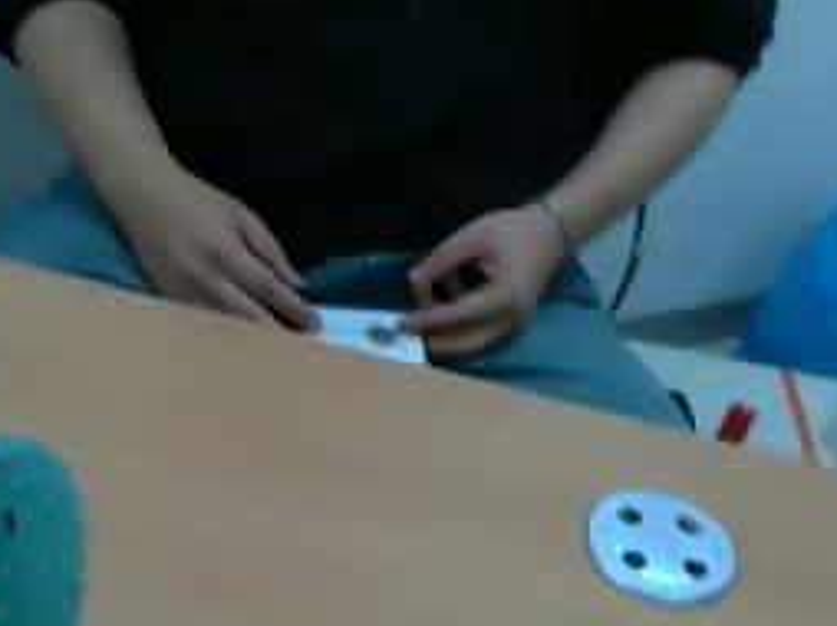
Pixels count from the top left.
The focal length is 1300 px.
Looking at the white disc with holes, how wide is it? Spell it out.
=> Seven centimetres
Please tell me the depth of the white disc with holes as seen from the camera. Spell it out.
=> Sixty-one centimetres
